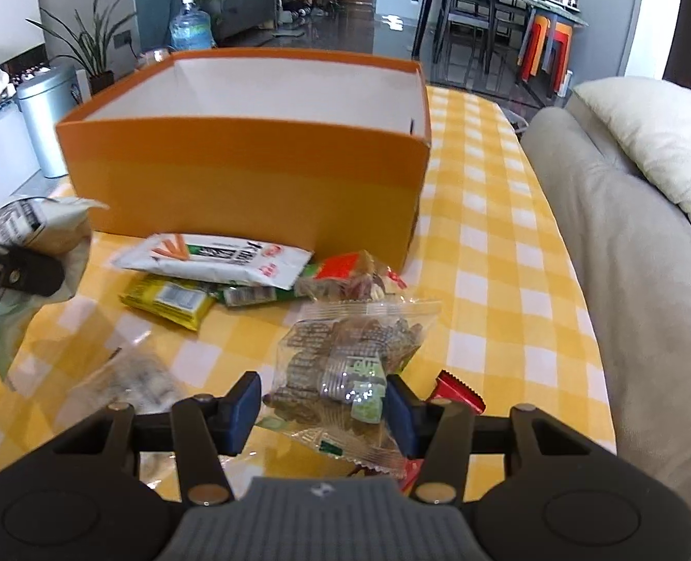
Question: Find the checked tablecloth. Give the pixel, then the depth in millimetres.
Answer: column 484, row 263, 308 mm

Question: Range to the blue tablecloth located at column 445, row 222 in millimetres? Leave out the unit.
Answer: Blue tablecloth not found

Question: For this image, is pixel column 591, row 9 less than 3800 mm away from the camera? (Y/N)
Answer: Y

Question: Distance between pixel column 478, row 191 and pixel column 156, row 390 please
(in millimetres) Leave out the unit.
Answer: 351

